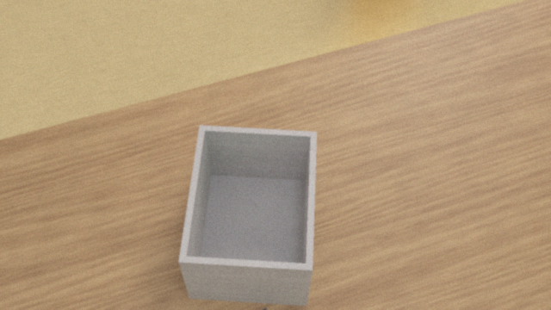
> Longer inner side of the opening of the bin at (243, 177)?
approximately 0.164 m
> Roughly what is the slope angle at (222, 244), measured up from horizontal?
approximately 0°
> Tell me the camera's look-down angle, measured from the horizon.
approximately 58°
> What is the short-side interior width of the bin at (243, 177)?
approximately 0.129 m
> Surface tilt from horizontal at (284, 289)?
approximately 90°
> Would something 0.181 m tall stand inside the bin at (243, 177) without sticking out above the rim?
no
